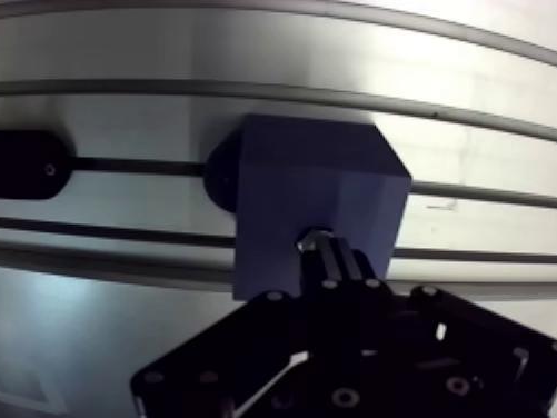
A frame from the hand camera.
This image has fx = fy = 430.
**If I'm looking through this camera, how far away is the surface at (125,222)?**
Its depth is about 26.6 cm.

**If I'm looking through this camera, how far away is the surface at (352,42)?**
Its depth is about 21.4 cm.

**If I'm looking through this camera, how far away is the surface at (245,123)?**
Its depth is about 21.6 cm.

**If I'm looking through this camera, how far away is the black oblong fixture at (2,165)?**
Its depth is about 22.7 cm.

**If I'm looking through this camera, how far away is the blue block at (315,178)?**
Its depth is about 17.7 cm.

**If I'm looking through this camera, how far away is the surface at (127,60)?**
Its depth is about 21.5 cm.

